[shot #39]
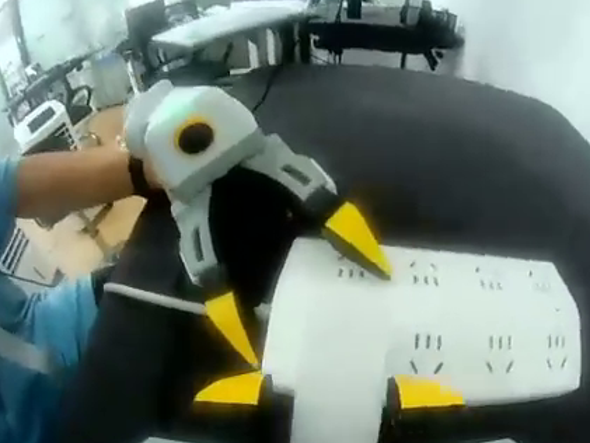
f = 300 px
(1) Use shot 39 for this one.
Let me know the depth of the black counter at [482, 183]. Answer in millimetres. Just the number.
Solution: 265
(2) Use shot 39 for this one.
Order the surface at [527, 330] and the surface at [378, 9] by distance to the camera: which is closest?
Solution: surface at [527, 330]
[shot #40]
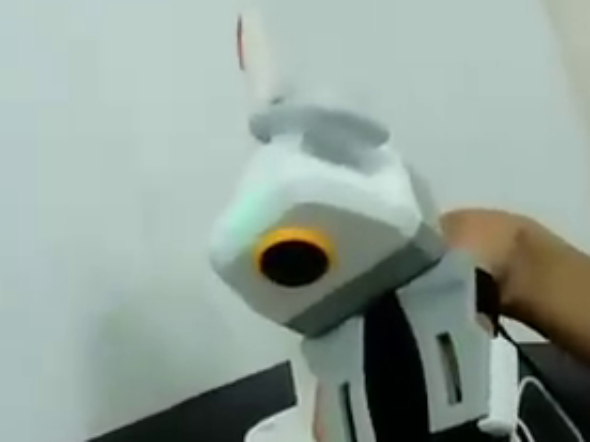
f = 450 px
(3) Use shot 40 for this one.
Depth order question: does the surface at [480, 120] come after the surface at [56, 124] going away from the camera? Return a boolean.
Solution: True
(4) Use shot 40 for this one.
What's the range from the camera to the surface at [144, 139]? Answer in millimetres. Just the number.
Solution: 646
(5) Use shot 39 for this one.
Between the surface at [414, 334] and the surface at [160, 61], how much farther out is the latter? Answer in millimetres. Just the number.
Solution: 1518
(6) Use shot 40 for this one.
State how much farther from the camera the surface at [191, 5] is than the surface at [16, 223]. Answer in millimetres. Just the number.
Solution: 279
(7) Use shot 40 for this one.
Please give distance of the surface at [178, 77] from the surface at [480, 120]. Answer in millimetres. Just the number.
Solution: 482
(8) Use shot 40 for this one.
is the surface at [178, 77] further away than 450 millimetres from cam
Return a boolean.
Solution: True
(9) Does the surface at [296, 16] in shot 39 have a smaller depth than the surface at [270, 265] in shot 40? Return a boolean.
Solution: False
